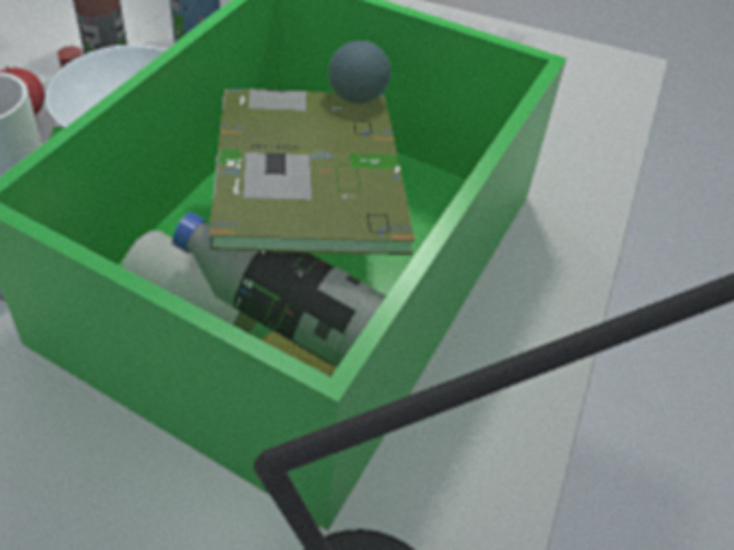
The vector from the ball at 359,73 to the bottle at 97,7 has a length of 0.358 metres.
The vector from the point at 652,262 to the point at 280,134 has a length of 1.521 metres.
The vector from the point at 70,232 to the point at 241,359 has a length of 0.244 metres.
